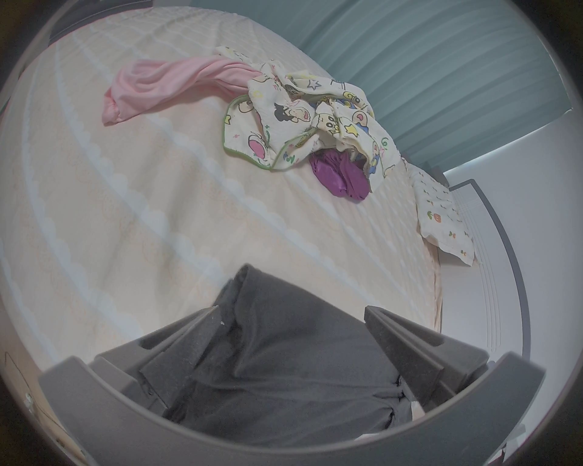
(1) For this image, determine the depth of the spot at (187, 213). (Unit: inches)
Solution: 4.9 inches
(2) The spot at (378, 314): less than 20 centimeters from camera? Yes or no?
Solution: Yes
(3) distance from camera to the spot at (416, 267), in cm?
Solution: 43.5 centimeters
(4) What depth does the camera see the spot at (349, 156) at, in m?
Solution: 0.209 meters
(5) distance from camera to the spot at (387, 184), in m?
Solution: 0.467 meters
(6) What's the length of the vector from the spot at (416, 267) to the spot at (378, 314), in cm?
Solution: 52.1 centimeters
